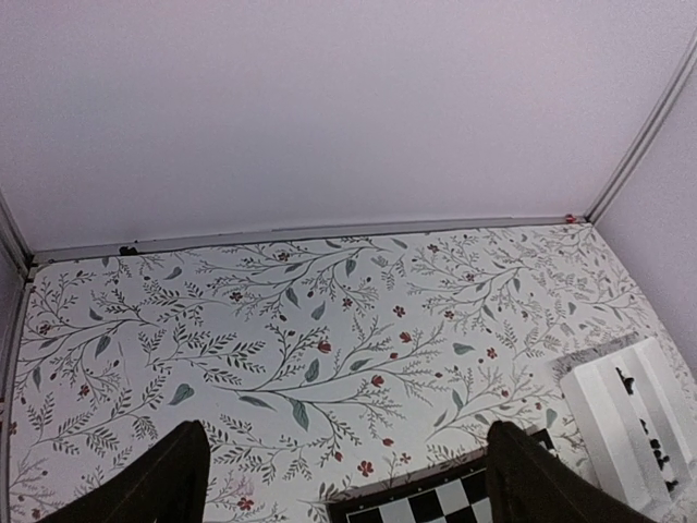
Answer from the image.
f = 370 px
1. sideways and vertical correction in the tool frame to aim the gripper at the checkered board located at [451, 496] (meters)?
0.109 m to the right and 0.273 m down
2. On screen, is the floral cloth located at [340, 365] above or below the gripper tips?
above
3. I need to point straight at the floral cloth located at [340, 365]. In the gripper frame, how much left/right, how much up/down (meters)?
0.007 m to the left and 0.207 m down
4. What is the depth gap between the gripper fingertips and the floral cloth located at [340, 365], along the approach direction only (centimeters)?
26.2 cm
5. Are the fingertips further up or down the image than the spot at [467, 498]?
up
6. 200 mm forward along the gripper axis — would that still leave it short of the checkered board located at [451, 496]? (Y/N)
N
